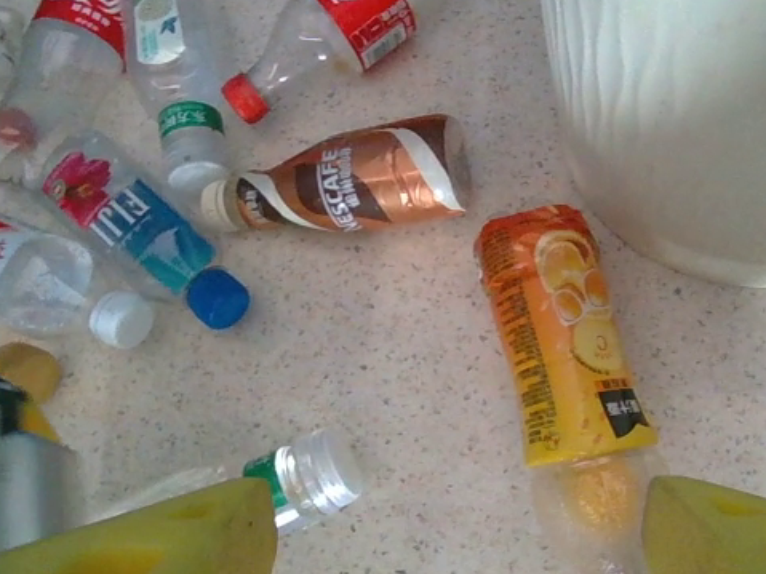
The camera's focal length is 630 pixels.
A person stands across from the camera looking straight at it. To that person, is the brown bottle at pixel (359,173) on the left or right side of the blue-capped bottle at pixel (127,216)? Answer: left
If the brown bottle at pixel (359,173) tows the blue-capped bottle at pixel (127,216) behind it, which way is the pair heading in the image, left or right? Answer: right
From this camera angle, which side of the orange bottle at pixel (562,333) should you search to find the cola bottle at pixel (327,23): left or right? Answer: left
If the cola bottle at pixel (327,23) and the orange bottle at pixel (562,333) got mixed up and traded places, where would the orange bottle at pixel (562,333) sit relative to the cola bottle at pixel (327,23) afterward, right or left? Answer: left
